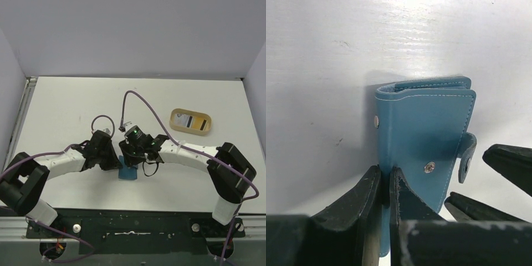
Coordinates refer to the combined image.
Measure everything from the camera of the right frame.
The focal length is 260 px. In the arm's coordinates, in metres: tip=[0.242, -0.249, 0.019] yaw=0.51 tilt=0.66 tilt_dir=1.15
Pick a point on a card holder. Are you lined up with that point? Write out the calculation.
Card holder: pixel (420, 135)
Where the gripper would land, going straight down: (375, 159)
Gap right in the picture ≈ 0.022 m
Gap up in the picture ≈ 0.017 m
Picture right, in the arm's axes = (cos(yaw), sin(yaw)) = (cos(0.51), sin(0.51)) = (0.873, 0.488)
Picture up, in the arm's axes = (-sin(yaw), cos(yaw)) = (-0.488, 0.873)
Move = gap right × picture right + gap up × picture up = 0.022 × (0.873, 0.488) + 0.017 × (-0.488, 0.873) = (0.011, 0.026) m
Target = tip + move = (0.242, -0.249) + (0.011, 0.026) = (0.253, -0.223) m
Distance to move = √(0.011² + 0.026²) = 0.028 m
Lined up (within 0.02 m)? 0.028 ≥ 0.02, so no
